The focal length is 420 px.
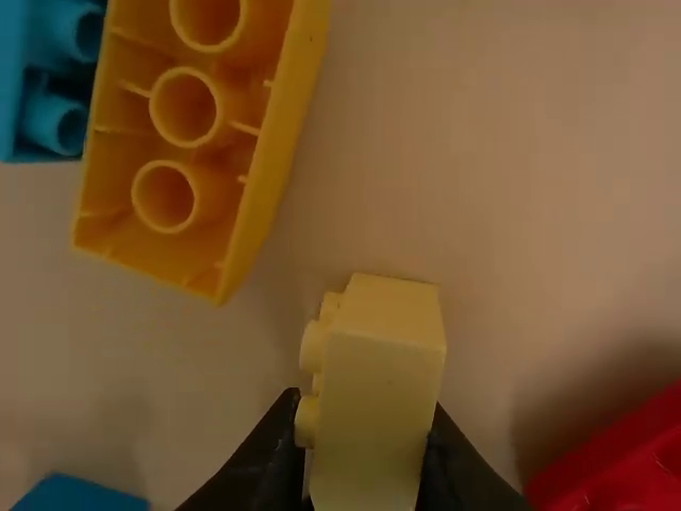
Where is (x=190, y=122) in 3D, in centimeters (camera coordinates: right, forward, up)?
(-3.1, 8.0, 2.6)

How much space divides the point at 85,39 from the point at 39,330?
8.2cm

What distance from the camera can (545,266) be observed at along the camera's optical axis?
0.093 metres

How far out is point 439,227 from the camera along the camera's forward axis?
0.093 meters

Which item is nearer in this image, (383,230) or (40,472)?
(383,230)

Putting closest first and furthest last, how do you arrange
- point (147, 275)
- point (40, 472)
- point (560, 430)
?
point (147, 275) → point (560, 430) → point (40, 472)

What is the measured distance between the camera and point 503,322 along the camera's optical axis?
0.097 m

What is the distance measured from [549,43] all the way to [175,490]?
15.0cm

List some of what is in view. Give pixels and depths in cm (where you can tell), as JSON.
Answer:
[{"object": "deeper yellow block", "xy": [182, 148]}, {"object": "blue block", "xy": [44, 86], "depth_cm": 7.1}, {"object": "pale yellow block", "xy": [379, 409], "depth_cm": 7.1}]

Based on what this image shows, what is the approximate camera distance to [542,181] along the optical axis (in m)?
0.088

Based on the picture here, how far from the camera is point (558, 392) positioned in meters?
0.100

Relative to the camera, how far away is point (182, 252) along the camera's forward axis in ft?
0.272

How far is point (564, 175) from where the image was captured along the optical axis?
0.287ft

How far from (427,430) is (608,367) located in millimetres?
55

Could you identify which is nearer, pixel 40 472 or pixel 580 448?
pixel 580 448

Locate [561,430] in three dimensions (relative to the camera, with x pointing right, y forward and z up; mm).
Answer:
(53, 103, -43)

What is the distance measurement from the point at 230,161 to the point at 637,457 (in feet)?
0.331

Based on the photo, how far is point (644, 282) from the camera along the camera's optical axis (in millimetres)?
91
